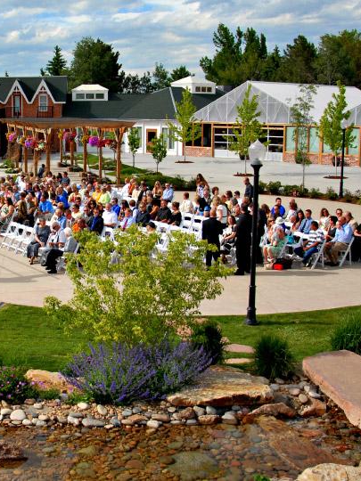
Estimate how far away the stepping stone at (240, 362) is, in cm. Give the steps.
Edges: (224, 361), (252, 361)
True size ≈ 41.0 cm
Size in the image = 252 - 224 = 28 px
Focal length ≈ 720 px
Distance from the camera = focal length × true size / size in the image = 720 × 41.0 / 28 = 1054.3 cm
